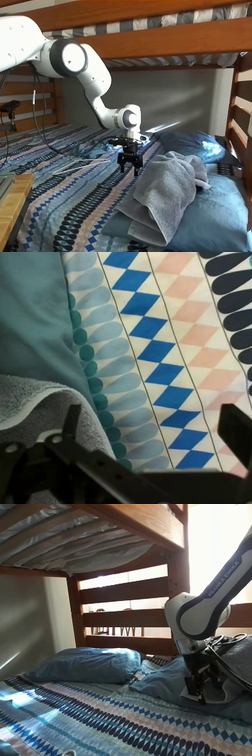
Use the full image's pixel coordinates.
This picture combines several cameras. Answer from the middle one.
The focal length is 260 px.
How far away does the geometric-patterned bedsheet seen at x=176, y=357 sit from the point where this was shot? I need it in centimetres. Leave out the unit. 26.3
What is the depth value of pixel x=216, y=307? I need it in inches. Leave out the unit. 10.2
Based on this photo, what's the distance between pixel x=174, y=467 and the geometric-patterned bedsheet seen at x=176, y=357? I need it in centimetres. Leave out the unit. 11.2
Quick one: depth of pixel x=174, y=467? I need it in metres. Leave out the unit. 0.269
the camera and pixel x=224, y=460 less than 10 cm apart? Nope
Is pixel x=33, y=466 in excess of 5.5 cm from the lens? Yep
